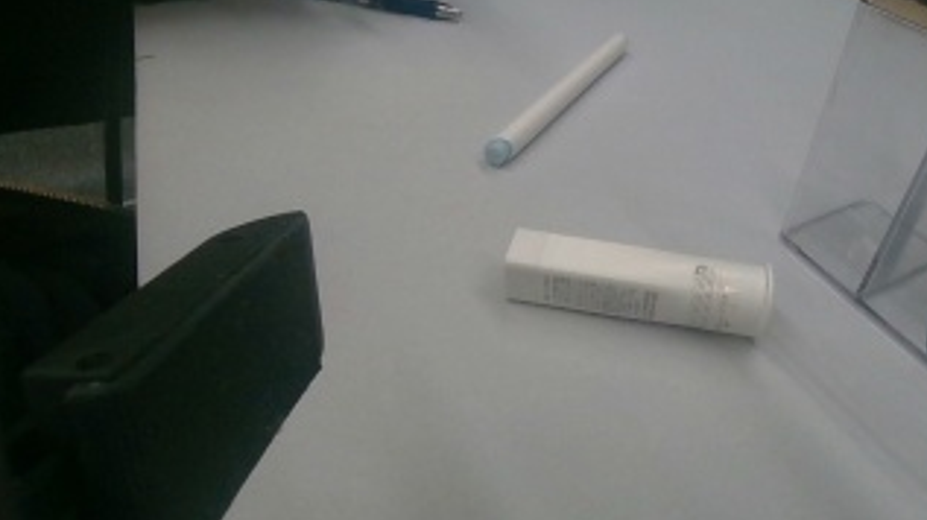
(1) Give me the width of the short white tube at (638,284), please. Roughly is fine. Reply in plain English.
Solution: It's about 2 cm across.
(2) quick check: the white marker at (507,144) or the short white tube at (638,284) closer to cam? Reply in plain English.
Solution: The short white tube is closest.
